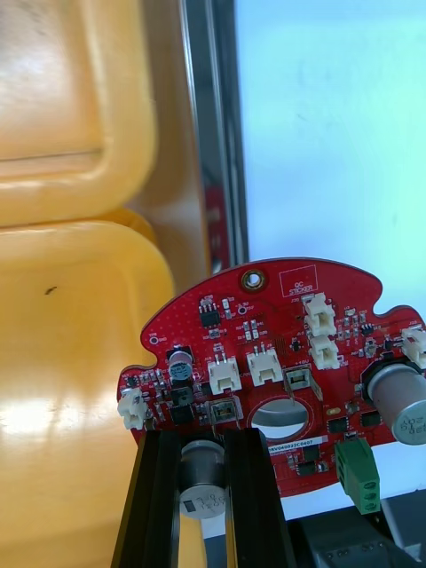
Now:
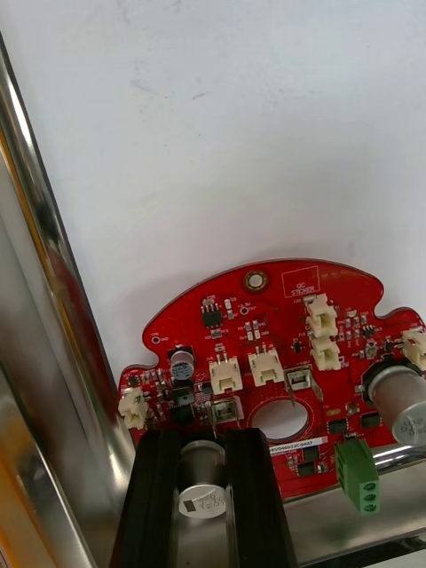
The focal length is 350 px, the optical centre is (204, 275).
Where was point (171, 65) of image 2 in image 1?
[318, 108]
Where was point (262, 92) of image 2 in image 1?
[361, 126]
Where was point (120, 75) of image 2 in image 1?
[291, 111]
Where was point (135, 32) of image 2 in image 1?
[303, 90]
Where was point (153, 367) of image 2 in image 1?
moved
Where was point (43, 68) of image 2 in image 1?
[254, 104]
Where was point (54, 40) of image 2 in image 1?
[263, 90]
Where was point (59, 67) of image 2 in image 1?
[263, 104]
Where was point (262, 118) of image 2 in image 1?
[359, 140]
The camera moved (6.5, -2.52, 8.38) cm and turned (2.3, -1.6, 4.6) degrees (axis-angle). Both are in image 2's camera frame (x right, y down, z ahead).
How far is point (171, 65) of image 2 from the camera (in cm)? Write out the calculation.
In image 1: (318, 108)
Lens distortion: small
Without the rotation = (318, 108) rotated by (-2.3, 1.6, -4.6) degrees = (314, 115)
Parallax in x = 314 - 171 = 143 px
Pixels from centre = 314 - 204 = 110 px
Depth = (focal length × move right - pixels from centre × move ahead) / parallax = (350 × 6.5 - 110 × 8.38) / 143 = (2275 - 921.8) / 143 = 1353.2 / 143 = 9.5 cm
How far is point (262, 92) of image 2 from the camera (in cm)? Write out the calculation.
In image 1: (361, 126)
Lens distortion: small
Without the rotation = (361, 126) rotated by (-2.3, 1.6, -4.6) degrees = (358, 128)
Parallax in x = 358 - 262 = 96 px
Pixels from centre = 358 - 204 = 154 px
Depth = (focal length × move right - pixels from centre × move ahead) / parallax = (350 × 6.5 - 154 × 8.38) / 96 = (2275 - 1290.52) / 96 = 984.48 / 96 = 10.3 cm
